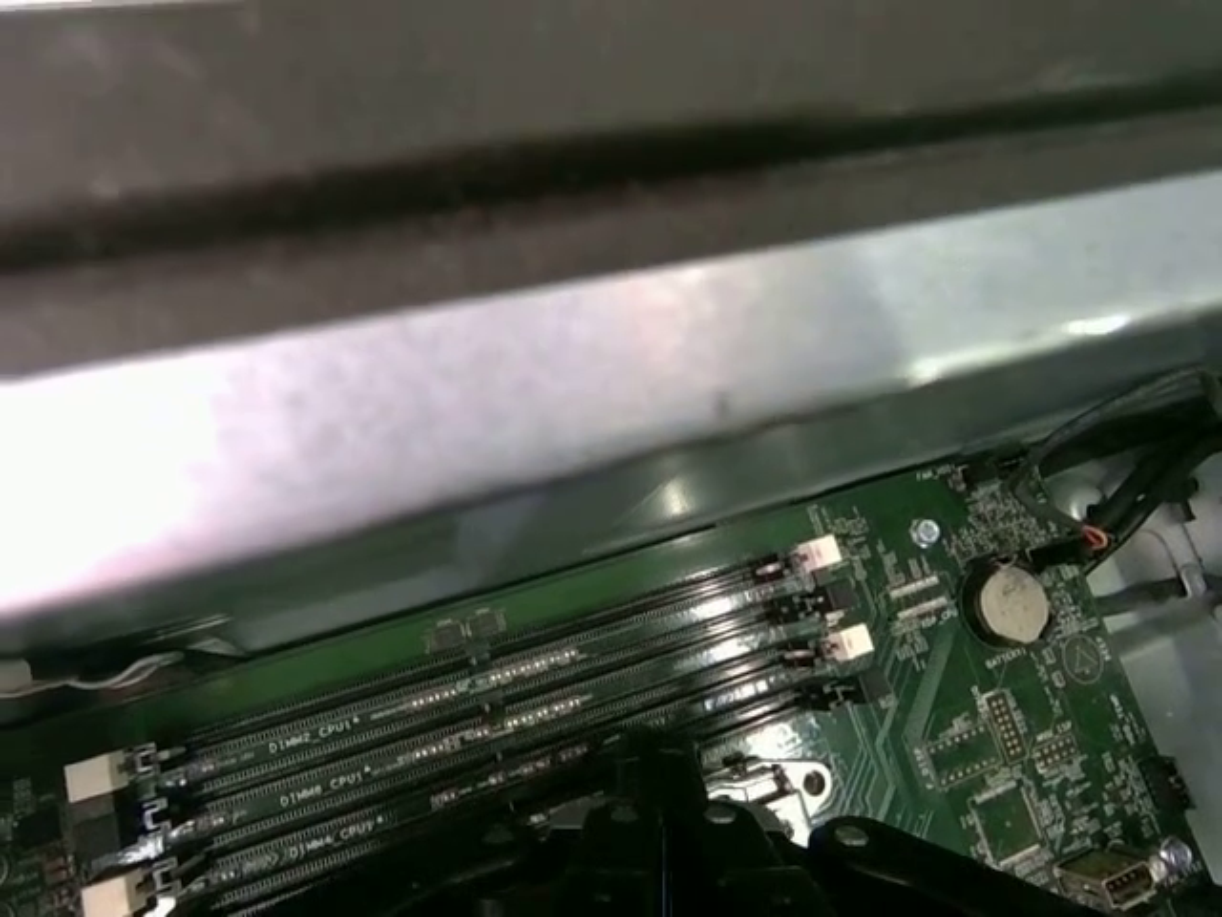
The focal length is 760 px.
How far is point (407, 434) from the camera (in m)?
0.024
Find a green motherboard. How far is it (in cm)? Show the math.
Position in the image: (905, 616)
Edges: (160, 690), (1128, 688)
Span in the image = sqrt((1128 - 160)^2 + (690 - 688)^2) = 968 px
Actual span ≈ 23.5 cm
Distance from the camera = focal length * actual span / span in the image = 760 * 23.5 / 968 = 18.5 cm
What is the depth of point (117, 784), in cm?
13.2
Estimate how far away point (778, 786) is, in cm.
17.0
